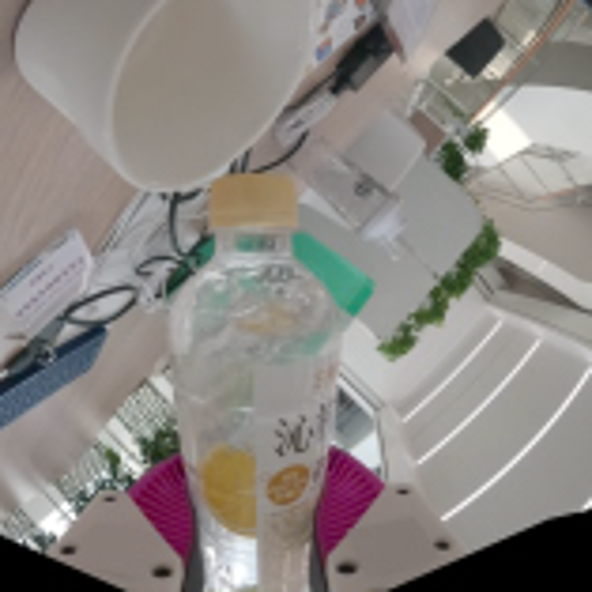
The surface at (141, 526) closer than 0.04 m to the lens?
No.
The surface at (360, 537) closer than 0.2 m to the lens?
Yes.
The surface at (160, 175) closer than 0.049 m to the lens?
No.
